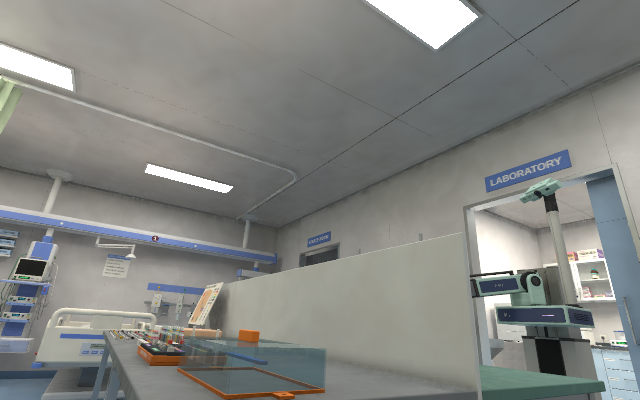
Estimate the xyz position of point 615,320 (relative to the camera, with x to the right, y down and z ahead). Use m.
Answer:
(4.470, 1.823, 4.970)

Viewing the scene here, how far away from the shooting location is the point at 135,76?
289.4 cm

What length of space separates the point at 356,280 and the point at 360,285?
0.029 meters

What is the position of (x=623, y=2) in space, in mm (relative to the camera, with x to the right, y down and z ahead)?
(1862, -1212, 2015)

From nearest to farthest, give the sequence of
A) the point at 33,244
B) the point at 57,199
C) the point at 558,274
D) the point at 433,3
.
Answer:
the point at 558,274 < the point at 433,3 < the point at 33,244 < the point at 57,199

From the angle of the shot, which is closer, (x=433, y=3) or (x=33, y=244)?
(x=433, y=3)

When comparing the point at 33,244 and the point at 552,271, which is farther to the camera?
the point at 33,244

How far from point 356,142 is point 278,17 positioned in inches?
67.75

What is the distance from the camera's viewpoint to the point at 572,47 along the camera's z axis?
234.5 cm

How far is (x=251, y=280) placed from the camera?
6.499ft

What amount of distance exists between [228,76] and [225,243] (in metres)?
4.253

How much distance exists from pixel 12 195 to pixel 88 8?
4180mm

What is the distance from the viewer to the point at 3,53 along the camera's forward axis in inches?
105.91

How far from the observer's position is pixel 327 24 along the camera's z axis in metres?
2.284

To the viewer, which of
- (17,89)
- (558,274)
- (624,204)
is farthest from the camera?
(17,89)

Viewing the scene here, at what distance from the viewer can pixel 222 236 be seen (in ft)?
21.236

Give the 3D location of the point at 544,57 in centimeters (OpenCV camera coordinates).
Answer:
(166.9, -105.9, 244.2)

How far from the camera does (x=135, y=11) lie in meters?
2.275

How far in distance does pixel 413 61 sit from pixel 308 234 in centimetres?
395.7

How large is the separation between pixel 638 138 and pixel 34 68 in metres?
4.797

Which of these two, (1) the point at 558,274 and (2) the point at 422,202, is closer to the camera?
(1) the point at 558,274

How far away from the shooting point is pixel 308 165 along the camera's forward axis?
4.307 m

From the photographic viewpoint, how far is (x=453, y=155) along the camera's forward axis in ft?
12.004
